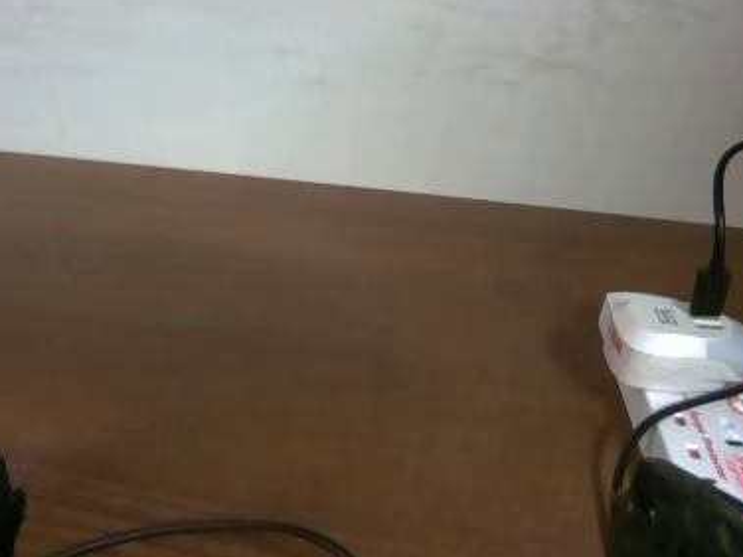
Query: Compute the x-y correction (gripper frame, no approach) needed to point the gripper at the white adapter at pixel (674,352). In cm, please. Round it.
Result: right: 18 / down: 12
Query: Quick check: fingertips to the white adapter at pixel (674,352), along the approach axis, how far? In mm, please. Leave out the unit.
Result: 209
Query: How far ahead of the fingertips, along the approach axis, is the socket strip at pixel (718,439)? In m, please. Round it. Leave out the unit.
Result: 0.17
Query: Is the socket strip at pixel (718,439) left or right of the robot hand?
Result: right
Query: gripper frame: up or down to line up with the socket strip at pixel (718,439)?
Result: down
